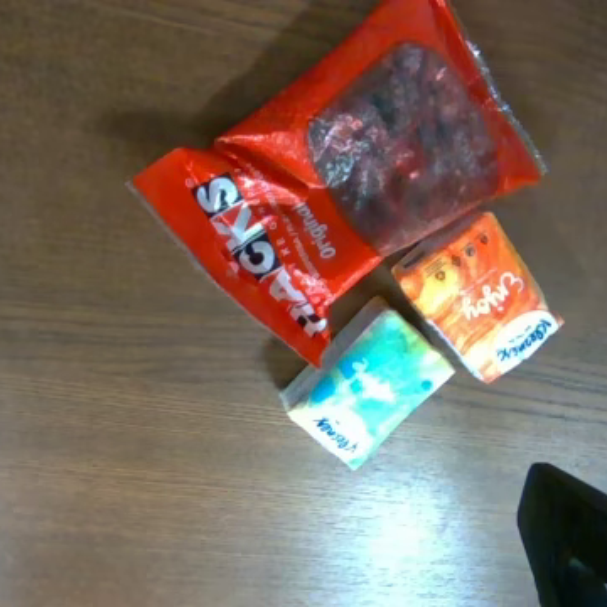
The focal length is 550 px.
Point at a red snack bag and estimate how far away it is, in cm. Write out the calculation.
Location: (386, 142)
Opposite edges: (215, 280), (478, 59)
Span in the image = sqrt((478 - 215)^2 + (280 - 59)^2) = 344 px
True span ≈ 15.0 cm
Distance from the camera = focal length * true span / span in the image = 550 * 15.0 / 344 = 24.0 cm
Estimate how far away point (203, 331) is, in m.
0.282
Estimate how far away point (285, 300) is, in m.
0.250
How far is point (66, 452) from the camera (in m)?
0.294
